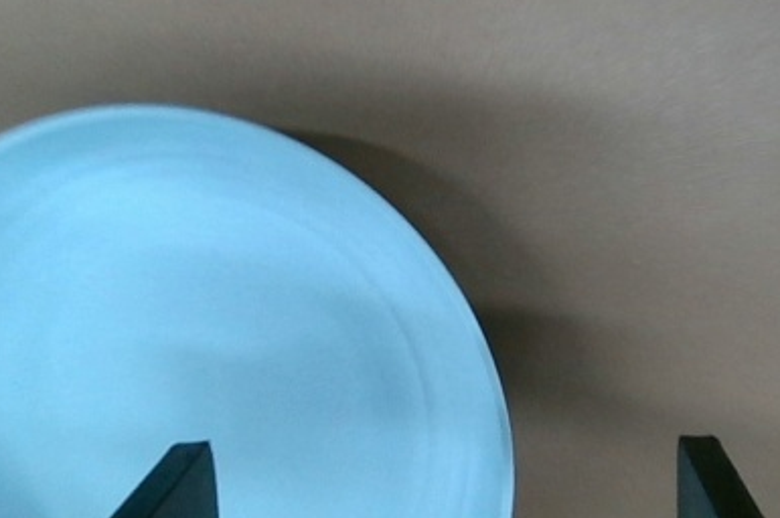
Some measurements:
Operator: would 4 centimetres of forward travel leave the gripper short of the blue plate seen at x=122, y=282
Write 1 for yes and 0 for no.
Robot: 1
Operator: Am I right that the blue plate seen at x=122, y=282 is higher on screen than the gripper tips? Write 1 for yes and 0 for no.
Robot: 1
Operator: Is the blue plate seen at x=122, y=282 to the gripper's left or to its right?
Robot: left
